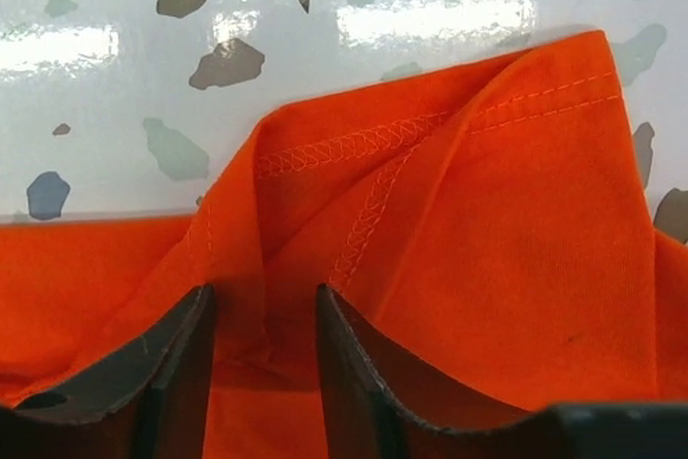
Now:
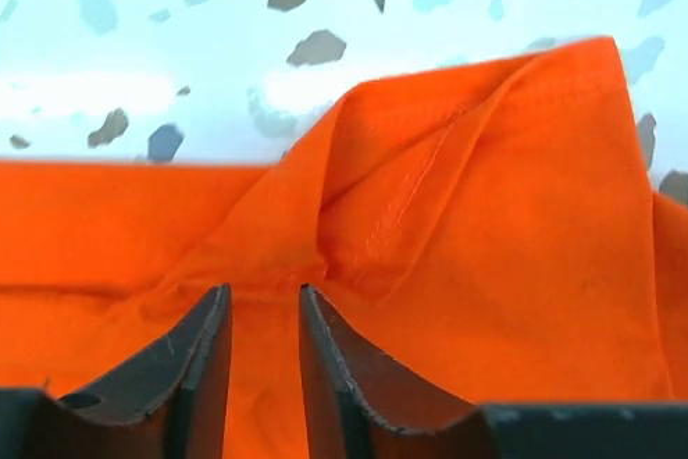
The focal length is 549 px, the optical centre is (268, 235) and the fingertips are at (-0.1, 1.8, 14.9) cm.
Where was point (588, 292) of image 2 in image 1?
[576, 347]
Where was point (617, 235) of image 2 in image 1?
[611, 279]
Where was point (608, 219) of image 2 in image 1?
[599, 260]
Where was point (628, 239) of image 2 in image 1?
[624, 283]
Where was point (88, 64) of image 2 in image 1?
out of view
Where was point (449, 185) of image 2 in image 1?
[411, 227]
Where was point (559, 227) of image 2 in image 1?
[542, 272]
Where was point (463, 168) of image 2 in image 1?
[423, 209]
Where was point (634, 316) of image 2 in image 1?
[629, 372]
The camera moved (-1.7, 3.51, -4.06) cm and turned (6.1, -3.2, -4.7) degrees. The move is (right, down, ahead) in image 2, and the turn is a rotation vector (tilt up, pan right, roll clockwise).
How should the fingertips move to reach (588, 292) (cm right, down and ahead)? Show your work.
Same point in image 1: (576, 347)
Lens distortion: small
With the camera's turn undone = (576, 347) rotated by (-6.1, 3.2, 4.7) degrees = (615, 443)
Disparity in y = 443 - 292 = 151 px
Pixels from centre = 443 - 235 = 208 px
Depth = (focal length × move down - pixels from centre × move ahead) / disparity = (549 × 3.51 - 208 × (-4.06)) / 151 = (1926.99 - (-844.48)) / 151 = 2771.47 / 151 = 18.4 cm
Right of the camera = (x - centre x) × depth / focal length = (588 - 268) × 18.4 / 549 = 10.7 cm
Down from the camera = (y - centre y) × depth / focal length = (292 - 235) × 18.4 / 549 = 1.9 cm
Offset = (right, down, depth) - fingertips = (10.7, 1.9, 18.4) - (-0.1, 1.8, 14.9) = (10.8, 0.1, 3.5) cm
Between the fingers? no
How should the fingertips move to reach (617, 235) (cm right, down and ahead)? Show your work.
Same point in image 1: (611, 279)
Lens distortion: small
With the camera's turn undone = (611, 279) rotated by (-6.1, 3.2, 4.7) degrees = (654, 372)
Disparity in y = 372 - 235 = 137 px
Pixels from centre = 372 - 235 = 137 px
Depth = (focal length × move down - pixels from centre × move ahead) / disparity = (549 × 3.51 - 137 × (-4.06)) / 137 = (1926.99 - (-556.22)) / 137 = 2483.21 / 137 = 18.1 cm
Right of the camera = (x - centre x) × depth / focal length = (617 - 268) × 18.1 / 549 = 11.5 cm
Down from the camera = (y - centre y) × depth / focal length = (235 - 235) × 18.1 / 549 = 0.0 cm
Offset = (right, down, depth) - fingertips = (11.5, 0.0, 18.1) - (-0.1, 1.8, 14.9) = (11.6, -1.8, 3.2) cm
Between the fingers? no
